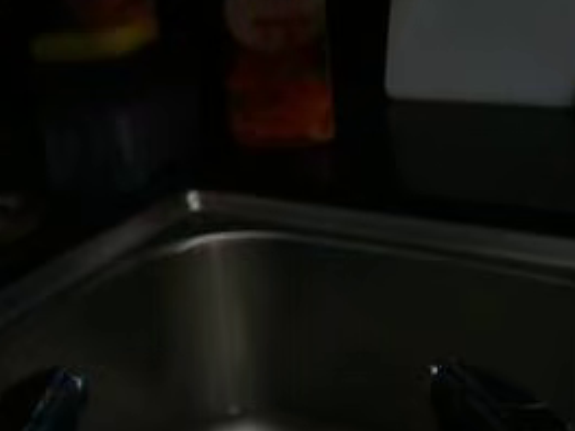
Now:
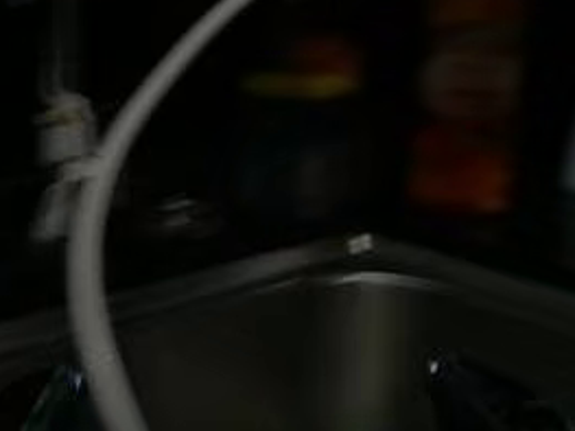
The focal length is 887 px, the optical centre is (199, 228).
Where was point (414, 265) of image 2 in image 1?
[253, 216]
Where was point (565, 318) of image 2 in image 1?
[418, 247]
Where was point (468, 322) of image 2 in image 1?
[321, 268]
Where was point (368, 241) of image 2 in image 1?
[197, 201]
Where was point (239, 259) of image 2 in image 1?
[66, 253]
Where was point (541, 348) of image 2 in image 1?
[399, 283]
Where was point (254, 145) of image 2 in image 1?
[57, 118]
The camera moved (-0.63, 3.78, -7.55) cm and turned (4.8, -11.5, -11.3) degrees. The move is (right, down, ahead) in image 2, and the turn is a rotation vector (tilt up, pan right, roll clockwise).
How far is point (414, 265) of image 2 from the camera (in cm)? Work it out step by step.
In image 1: (253, 216)
Lens distortion: small
Corrected for the turn = (253, 216) rotated by (-4.8, 11.5, 11.3) degrees = (430, 320)
Parallax in y = 320 − 265 = 55 px
Pixels from centre = 320 − 228 = 92 px
Depth = (focal length × move down − pixels from centre × move ahead) / parallax = (887 × 3.78 − 92 × (-7.55)) / 55 = (3352.86 − (-694.6)) / 55 = 4047.46 / 55 = 73.6 cm
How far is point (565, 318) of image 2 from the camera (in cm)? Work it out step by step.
In image 1: (418, 247)
Lens distortion: small
Corrected for the turn = (418, 247) rotated by (-4.8, 11.5, 11.3) degrees = (604, 390)
Parallax in y = 390 − 318 = 72 px
Pixels from centre = 390 − 228 = 162 px
Depth = (focal length × move down − pixels from centre × move ahead) / parallax = (887 × 3.78 − 162 × (-7.55)) / 72 = (3352.86 − (-1223.1)) / 72 = 4575.96 / 72 = 63.6 cm
